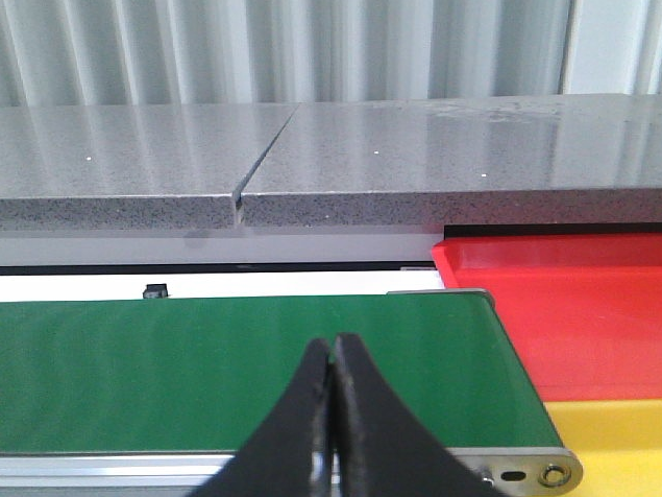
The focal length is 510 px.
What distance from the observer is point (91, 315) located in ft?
1.186

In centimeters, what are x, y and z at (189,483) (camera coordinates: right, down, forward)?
(-6.9, 11.4, 25.3)

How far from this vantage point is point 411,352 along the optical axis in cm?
31.3

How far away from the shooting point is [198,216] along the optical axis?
531mm

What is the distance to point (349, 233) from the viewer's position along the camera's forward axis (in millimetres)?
544

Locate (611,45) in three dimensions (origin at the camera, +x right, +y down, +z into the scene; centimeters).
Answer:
(51.0, -36.9, 92.5)

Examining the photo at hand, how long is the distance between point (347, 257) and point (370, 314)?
0.696ft

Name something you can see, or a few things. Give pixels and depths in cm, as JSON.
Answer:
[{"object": "yellow tray", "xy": [613, 436], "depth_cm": 31.7}, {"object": "red tray", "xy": [582, 312], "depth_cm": 46.0}]

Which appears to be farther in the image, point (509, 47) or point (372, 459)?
point (509, 47)

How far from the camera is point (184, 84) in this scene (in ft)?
3.272

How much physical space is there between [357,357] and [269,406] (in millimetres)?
190

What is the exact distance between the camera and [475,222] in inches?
20.20

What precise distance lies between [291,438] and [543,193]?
18.75 inches

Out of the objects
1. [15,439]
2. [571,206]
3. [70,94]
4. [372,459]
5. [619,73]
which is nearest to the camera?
[372,459]

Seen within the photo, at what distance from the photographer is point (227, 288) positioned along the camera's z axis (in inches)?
20.98

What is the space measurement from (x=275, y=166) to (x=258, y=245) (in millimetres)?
106

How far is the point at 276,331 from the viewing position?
0.338m

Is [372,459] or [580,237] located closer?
[372,459]
